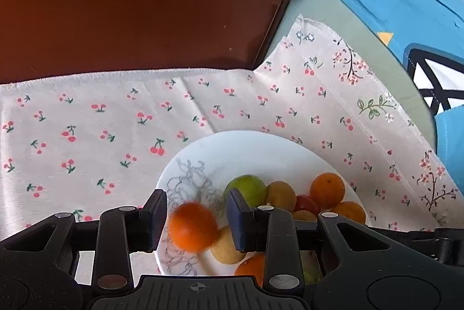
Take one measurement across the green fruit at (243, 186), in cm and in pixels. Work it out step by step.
Physical size ~ 3.0 cm
Opposite edges: (231, 180), (265, 198)
Apparent size = sqrt((265 - 231)**2 + (198 - 180)**2) = 38 px
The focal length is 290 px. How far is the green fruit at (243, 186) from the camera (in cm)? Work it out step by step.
Depth = focal length * physical size / apparent size = 290 * 3.0 / 38 = 22.9 cm
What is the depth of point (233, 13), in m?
0.310
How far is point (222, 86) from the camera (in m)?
0.340
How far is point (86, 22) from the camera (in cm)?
23.8
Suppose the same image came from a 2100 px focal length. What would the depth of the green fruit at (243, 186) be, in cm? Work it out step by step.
Depth = focal length * physical size / apparent size = 2100 * 3.0 / 38 = 165.8 cm
